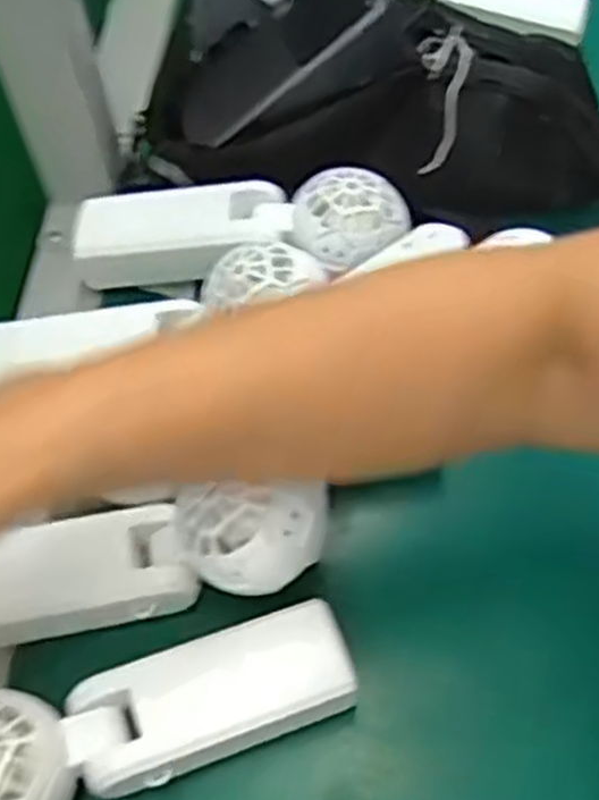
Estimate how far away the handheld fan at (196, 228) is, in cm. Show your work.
Endpoints: (72, 247), (292, 222)
Real span ≈ 11.5 cm
Span in pixels = √((292 - 72)² + (247 - 222)²) = 221 px
Focal length ≈ 860 px
Depth = focal length × real span / span in pixels = 860 × 11.5 / 221 = 44.8 cm
